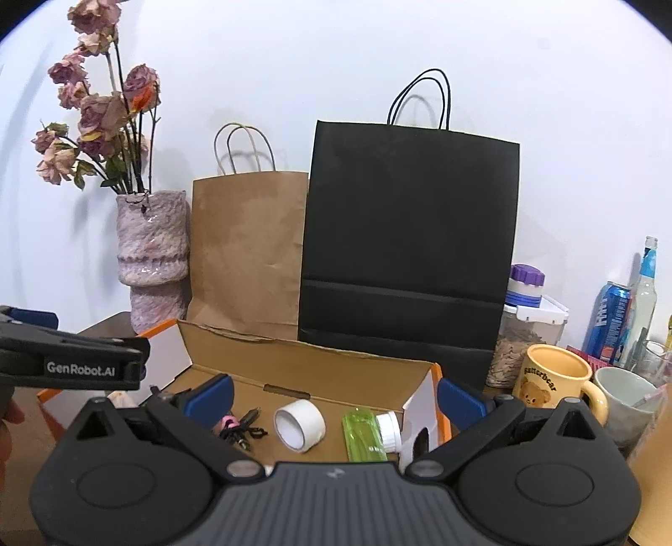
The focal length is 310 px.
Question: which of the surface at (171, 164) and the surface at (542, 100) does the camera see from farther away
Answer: The surface at (171, 164).

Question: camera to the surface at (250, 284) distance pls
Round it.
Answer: 44 cm.

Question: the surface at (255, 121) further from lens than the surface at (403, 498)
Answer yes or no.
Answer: Yes.

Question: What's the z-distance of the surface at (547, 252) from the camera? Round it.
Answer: 42 cm.

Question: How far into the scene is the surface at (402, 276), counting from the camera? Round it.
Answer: 36 cm.

